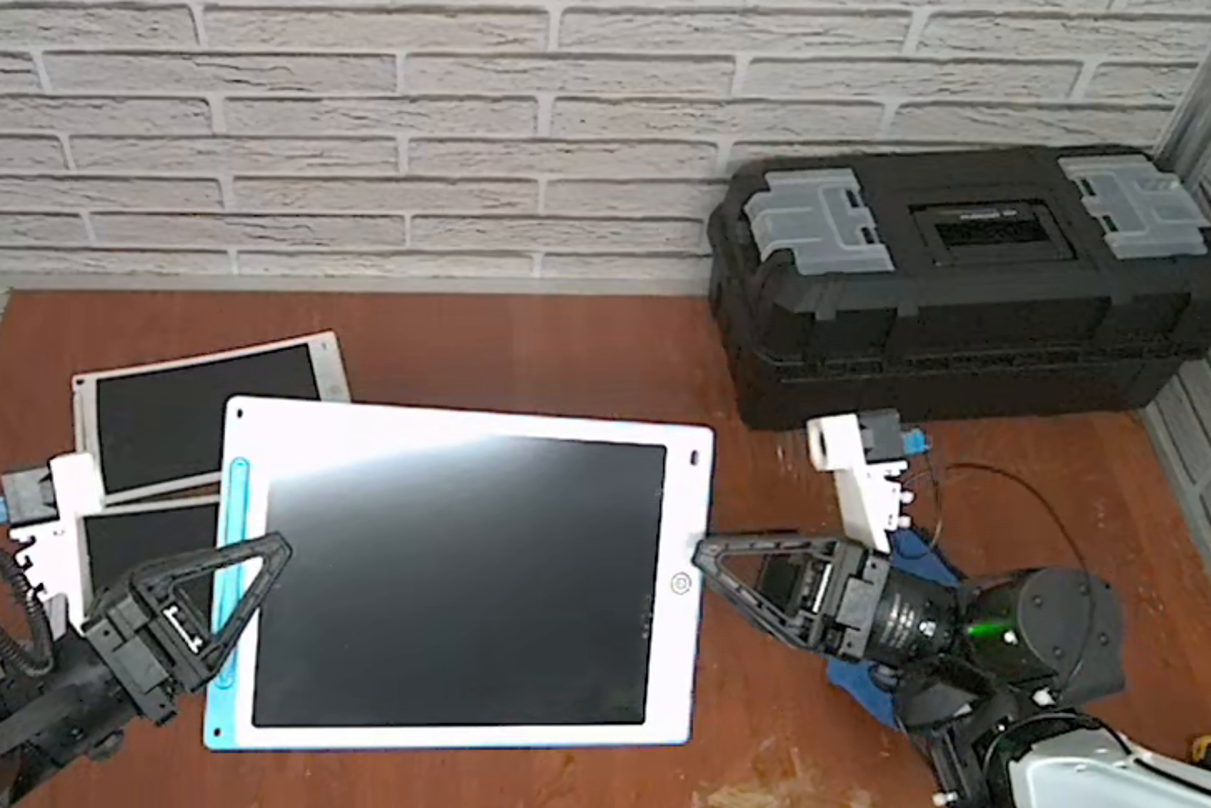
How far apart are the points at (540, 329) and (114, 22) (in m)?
0.482
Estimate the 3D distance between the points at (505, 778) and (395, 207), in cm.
56.8
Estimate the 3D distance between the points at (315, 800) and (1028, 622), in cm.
52.2
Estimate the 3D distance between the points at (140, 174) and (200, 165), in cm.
6.4
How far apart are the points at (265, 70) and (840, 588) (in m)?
0.704
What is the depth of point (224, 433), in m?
0.637
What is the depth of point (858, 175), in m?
1.074
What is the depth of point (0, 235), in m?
1.222
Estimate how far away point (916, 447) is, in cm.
71.6
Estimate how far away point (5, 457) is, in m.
1.099
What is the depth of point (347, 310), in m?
1.220
